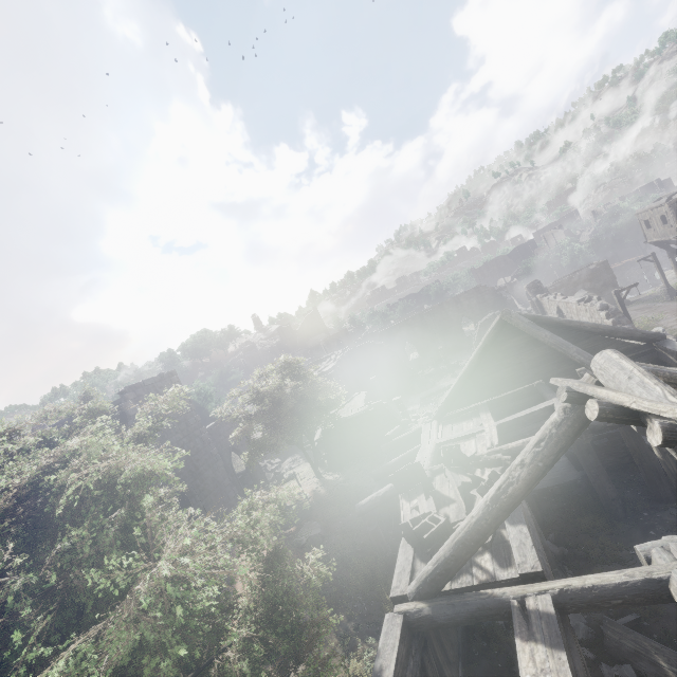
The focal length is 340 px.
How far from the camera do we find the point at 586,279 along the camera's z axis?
4088 cm

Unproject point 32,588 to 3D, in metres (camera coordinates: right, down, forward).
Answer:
(-4.28, 3.50, 4.73)

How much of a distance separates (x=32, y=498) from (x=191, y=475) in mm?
14613

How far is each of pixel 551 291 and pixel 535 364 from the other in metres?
34.2

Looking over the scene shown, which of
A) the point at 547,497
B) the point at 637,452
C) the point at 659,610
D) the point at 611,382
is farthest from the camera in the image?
the point at 547,497

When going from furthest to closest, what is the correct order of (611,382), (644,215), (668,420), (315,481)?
(644,215)
(315,481)
(611,382)
(668,420)

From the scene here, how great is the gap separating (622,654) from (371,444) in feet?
44.1

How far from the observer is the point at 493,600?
5582 millimetres

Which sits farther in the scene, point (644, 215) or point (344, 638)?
point (644, 215)

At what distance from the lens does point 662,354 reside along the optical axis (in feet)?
39.2

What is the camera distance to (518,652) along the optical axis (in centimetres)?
470

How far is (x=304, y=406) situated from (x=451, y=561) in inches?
543

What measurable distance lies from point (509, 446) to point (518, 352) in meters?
5.10

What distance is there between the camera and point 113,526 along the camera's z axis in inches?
194

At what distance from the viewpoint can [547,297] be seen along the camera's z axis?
2709cm

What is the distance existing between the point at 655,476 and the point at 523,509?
7.38 meters

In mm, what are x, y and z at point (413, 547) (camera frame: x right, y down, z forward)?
(1700, 4762, 7715)

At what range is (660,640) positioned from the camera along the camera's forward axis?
7.61 m

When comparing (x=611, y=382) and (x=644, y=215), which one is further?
(x=644, y=215)

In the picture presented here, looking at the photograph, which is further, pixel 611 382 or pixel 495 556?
pixel 495 556

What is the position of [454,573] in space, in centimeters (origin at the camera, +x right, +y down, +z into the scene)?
(202, 411, 591)

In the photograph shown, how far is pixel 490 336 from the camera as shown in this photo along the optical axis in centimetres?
1366

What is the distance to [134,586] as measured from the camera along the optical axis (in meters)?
2.88
